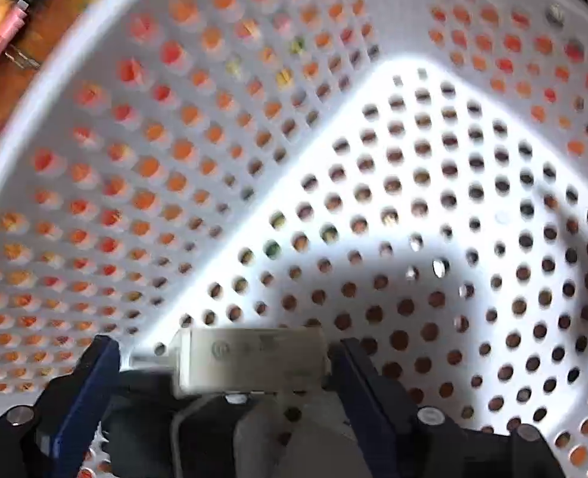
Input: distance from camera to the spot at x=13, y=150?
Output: 7.4 centimetres.
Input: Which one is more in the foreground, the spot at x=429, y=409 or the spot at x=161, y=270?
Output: The spot at x=429, y=409.
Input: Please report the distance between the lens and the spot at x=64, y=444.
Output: 5.8 centimetres.
